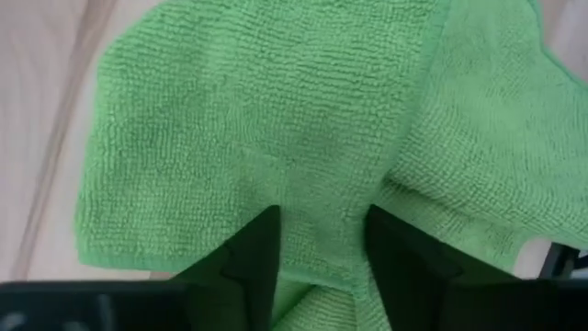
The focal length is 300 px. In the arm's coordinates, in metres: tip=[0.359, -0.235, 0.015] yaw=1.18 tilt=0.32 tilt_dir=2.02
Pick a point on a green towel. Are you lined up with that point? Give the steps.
Green towel: at (316, 184)
Going straight down, the gripper lands at: (323, 220)
Offset right in the image ≈ -0.006 m
Offset up in the image ≈ 0.016 m
Image right, in the arm's axes = (cos(yaw), sin(yaw)) = (cos(1.18), sin(1.18)) = (0.381, 0.925)
Image up, in the arm's axes = (-sin(yaw), cos(yaw)) = (-0.925, 0.381)
Move = offset right × image right + offset up × image up = -0.006 × (0.381, 0.925) + 0.016 × (-0.925, 0.381) = (-0.017, 0.001) m
Goal = tip + move = (0.359, -0.235) + (-0.017, 0.001) = (0.342, -0.234) m
Distance to move = √((-0.017)² + 0.001²) = 0.017 m
Lined up (within 0.02 m)? 0.017 < 0.02, so yes
